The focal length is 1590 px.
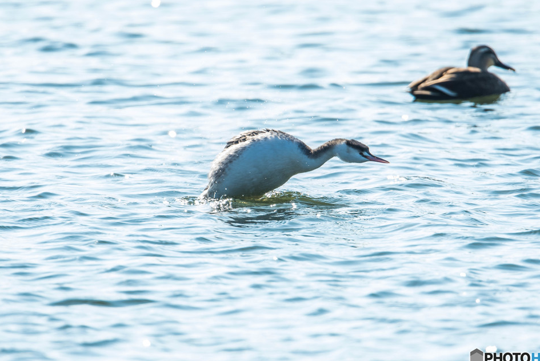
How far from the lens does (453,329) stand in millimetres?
13307

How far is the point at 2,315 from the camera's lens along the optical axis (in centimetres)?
1361

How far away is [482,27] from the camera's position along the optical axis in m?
44.3

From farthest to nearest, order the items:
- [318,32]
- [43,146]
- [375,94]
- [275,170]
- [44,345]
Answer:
[318,32]
[375,94]
[43,146]
[275,170]
[44,345]

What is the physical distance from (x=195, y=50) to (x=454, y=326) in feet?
85.9

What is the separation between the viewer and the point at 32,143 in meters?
25.3

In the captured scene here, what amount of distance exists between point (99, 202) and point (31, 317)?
6383 mm

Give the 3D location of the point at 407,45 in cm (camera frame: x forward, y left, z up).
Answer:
(4032, -349, 342)

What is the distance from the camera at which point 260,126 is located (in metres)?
27.5

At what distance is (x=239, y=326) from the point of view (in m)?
13.4

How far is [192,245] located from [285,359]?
479 centimetres

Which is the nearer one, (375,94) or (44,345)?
(44,345)

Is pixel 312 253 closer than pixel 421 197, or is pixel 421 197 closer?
pixel 312 253

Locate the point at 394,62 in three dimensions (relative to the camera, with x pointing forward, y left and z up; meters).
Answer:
(37.48, -2.92, 2.79)

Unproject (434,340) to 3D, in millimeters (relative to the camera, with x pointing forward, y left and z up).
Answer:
(12956, -1336, -1304)

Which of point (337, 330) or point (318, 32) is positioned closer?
point (337, 330)

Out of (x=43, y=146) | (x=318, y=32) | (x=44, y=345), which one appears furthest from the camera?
(x=318, y=32)

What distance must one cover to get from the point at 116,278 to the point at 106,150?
9.75 meters

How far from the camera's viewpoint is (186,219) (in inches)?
741

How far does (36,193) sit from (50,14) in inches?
1040

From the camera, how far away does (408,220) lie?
61.4ft

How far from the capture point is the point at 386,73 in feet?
116

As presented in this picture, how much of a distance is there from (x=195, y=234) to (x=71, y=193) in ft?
10.7
